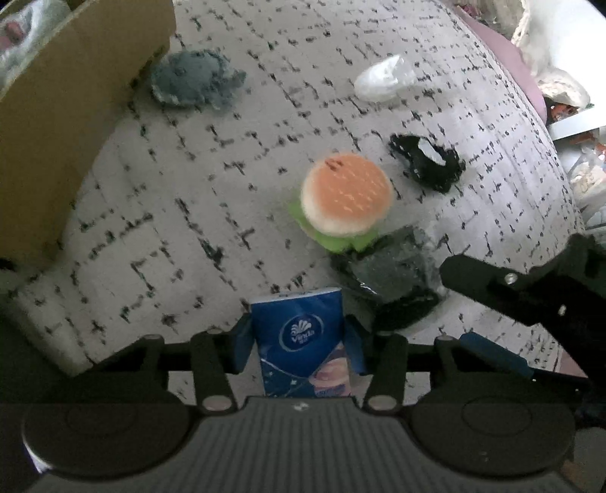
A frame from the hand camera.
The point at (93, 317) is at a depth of 0.130 metres.
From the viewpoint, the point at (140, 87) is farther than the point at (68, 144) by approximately 0.052 metres.
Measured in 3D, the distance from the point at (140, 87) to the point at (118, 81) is 0.040 metres.
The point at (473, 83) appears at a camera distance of 0.264 metres.
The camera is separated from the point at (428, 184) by 0.185 metres.
